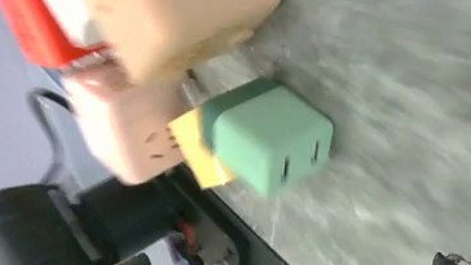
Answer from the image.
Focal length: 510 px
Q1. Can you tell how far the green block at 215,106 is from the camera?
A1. 213 mm.

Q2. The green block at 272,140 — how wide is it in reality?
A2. 45 mm.

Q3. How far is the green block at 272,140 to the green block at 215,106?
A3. 32 mm.

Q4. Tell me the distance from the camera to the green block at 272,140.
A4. 201 mm.

